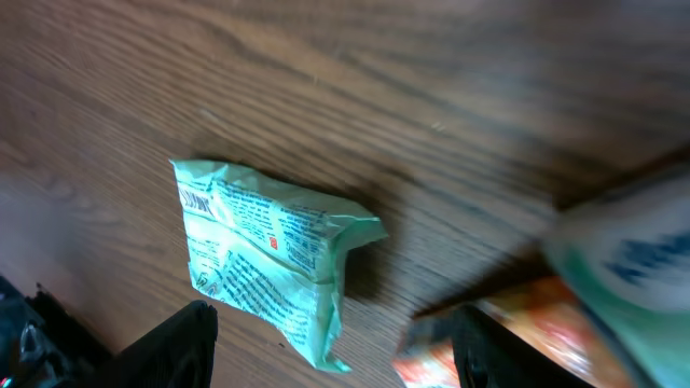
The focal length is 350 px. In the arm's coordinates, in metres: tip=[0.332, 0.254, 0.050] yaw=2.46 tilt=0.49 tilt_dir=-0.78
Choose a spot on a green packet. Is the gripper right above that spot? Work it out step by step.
Green packet: pixel (274, 232)
Where the gripper would land: (410, 231)
Gap right in the picture ≈ -0.048 m
Gap up in the picture ≈ -0.001 m
Picture right, in the arm's axes = (cos(yaw), sin(yaw)) = (cos(2.46), sin(2.46)) = (-0.777, 0.630)
Picture up, in the arm's axes = (-sin(yaw), cos(yaw)) = (-0.630, -0.777)
Move = gap right × picture right + gap up × picture up = -0.048 × (-0.777, 0.630) + (-0.001) × (-0.630, -0.777) = (0.038, -0.029) m
Goal = tip + move = (0.332, 0.254) + (0.038, -0.029) = (0.370, 0.225) m
Distance to move = √(0.038² + (-0.029)²) = 0.048 m
Lined up (within 0.02 m)? 0.048 ≥ 0.02, so no
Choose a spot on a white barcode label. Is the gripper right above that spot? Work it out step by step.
White barcode label: pixel (195, 201)
Where the gripper would land: (410, 231)
Gap right in the picture ≈ -0.105 m
Gap up in the picture ≈ -0.001 m
Picture right, in the arm's axes = (cos(yaw), sin(yaw)) = (cos(2.46), sin(2.46)) = (-0.777, 0.630)
Picture up, in the arm's axes = (-sin(yaw), cos(yaw)) = (-0.630, -0.777)
Move = gap right × picture right + gap up × picture up = -0.105 × (-0.777, 0.630) + (-0.001) × (-0.630, -0.777) = (0.082, -0.065) m
Goal = tip + move = (0.332, 0.254) + (0.082, -0.065) = (0.414, 0.189) m
Distance to move = √(0.082² + (-0.065)²) = 0.105 m
Lined up (within 0.02 m)? 0.105 ≥ 0.02, so no
